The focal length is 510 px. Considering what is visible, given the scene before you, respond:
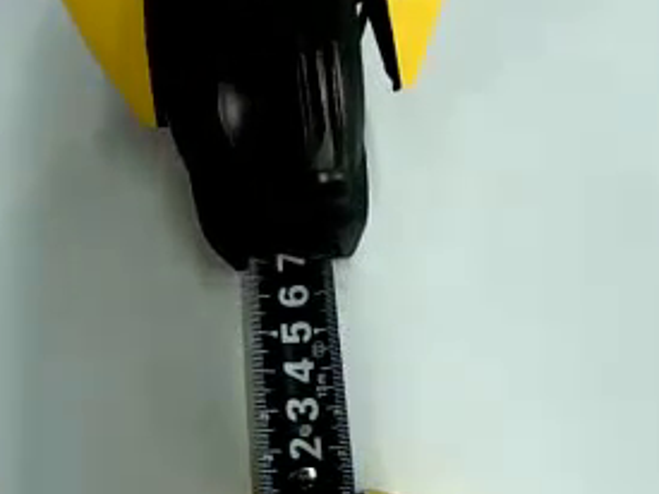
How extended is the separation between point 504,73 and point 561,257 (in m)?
0.074

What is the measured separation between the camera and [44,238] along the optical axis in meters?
0.159

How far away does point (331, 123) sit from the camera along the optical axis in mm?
105

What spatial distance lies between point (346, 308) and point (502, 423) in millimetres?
55

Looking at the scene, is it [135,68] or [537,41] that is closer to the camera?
[135,68]

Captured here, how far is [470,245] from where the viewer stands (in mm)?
148

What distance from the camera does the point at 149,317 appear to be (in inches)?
5.73

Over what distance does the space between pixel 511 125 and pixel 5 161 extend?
19.4cm

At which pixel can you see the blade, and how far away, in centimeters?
(300, 418), 11.9 centimeters

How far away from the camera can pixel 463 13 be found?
18.7 centimetres

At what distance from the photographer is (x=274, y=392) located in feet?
0.400

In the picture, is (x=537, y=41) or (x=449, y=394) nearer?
(x=449, y=394)

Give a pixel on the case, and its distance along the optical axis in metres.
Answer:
[276,80], 0.099 metres

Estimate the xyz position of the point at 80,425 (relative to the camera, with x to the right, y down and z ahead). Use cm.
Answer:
(-7.5, 5.4, 13.3)

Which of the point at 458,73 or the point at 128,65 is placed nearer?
the point at 128,65

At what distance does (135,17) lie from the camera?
0.105 m

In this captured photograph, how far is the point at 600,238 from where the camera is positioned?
147 mm

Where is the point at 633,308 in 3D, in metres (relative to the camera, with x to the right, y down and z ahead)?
(0.095, 0.018, 0.137)

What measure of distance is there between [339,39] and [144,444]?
0.118 metres
